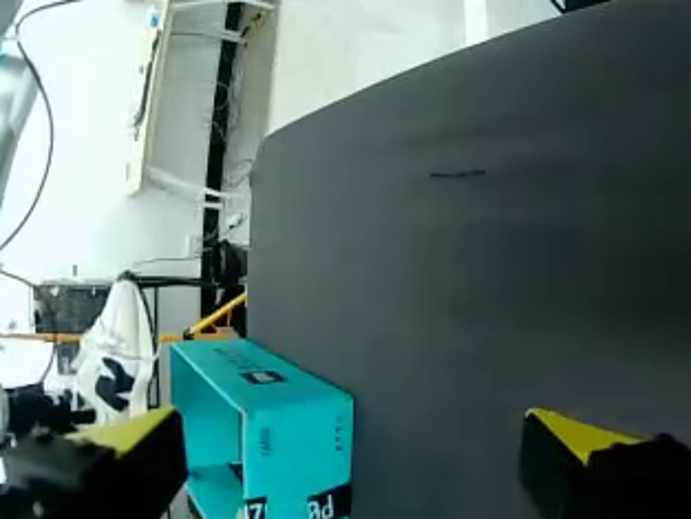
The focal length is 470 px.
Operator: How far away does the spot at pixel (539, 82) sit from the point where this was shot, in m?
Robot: 0.37 m.
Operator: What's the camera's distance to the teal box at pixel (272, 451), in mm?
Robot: 527 mm.
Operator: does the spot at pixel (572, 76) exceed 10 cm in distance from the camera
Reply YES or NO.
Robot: YES.
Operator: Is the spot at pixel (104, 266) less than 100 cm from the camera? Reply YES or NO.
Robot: NO.
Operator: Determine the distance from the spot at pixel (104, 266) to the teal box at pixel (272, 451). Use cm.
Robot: 290 cm.
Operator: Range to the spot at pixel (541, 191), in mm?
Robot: 373 mm.
